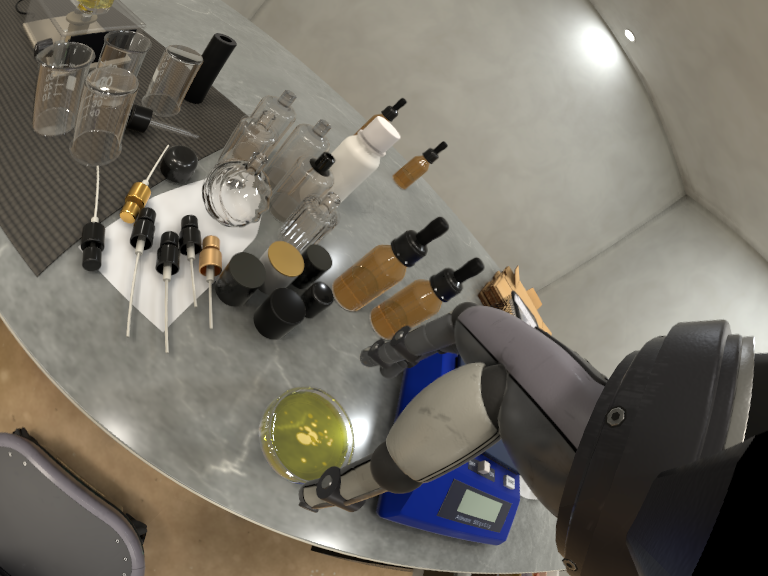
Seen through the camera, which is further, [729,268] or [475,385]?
[729,268]

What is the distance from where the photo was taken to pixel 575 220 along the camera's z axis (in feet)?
8.247

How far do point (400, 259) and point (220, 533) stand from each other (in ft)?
2.927

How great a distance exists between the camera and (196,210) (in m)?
0.195

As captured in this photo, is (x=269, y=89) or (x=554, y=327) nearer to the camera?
(x=269, y=89)

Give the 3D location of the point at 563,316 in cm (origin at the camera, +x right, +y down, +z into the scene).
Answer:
(167.7, 26.6, 255.6)

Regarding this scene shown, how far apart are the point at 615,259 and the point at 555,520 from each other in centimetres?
292.8

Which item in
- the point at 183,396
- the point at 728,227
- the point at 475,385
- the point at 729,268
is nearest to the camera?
the point at 475,385

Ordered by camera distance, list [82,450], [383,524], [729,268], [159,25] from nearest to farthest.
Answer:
1. [383,524]
2. [159,25]
3. [82,450]
4. [729,268]

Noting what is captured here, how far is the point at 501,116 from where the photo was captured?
2138 mm

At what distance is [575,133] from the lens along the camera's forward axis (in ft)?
6.729

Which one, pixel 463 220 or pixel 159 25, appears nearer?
pixel 159 25

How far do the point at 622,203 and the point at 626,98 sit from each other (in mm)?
1010

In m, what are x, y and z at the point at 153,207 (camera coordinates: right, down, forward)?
(-0.158, -0.055, 0.167)

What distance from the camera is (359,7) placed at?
1.760 m

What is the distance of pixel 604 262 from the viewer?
8.255 feet

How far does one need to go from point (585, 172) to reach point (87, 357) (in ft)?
10.070

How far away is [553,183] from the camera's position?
2367 millimetres

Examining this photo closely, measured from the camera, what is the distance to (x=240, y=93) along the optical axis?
1.020 ft

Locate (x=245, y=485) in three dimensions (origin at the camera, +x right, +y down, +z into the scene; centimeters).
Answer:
(-7.4, 10.6, 13.1)

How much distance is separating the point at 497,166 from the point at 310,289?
2.633m

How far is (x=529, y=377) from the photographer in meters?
0.066

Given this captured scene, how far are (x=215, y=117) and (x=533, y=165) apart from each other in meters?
2.683
